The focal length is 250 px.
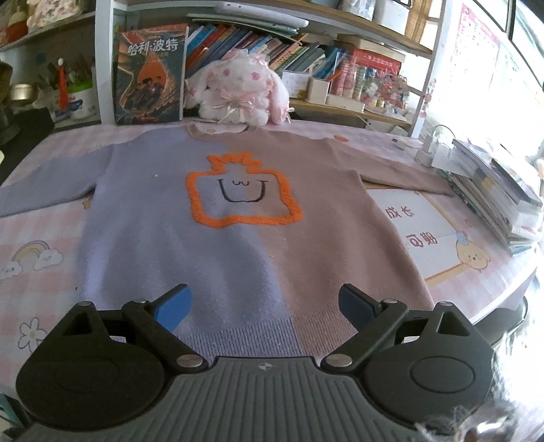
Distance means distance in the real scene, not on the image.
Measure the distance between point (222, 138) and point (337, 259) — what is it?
1.032 ft

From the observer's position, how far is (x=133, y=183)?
1.031 feet

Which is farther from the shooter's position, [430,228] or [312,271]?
[430,228]

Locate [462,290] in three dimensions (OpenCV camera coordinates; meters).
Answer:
(0.267, 0.086, 0.254)

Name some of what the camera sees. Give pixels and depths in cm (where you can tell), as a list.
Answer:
- pink checked bench [37,272]
- sweater [238,217]: 29.0 cm
- plush rabbit [238,92]: 48.9 cm

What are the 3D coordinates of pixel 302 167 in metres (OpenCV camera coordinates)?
(0.065, -0.097, 0.402)

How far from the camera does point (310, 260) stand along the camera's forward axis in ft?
0.84

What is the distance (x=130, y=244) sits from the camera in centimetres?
23.8

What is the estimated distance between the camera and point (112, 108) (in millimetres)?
482

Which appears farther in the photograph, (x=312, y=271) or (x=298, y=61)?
(x=298, y=61)

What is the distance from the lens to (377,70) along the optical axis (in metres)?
0.64

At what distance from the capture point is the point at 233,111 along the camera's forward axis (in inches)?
19.99

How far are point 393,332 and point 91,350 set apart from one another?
0.09 m

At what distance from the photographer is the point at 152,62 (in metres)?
0.43

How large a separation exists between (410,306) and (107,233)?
33.5 cm

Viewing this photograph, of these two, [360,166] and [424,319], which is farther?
[360,166]

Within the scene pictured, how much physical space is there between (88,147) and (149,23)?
50.3 centimetres

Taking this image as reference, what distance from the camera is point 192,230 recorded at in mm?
266
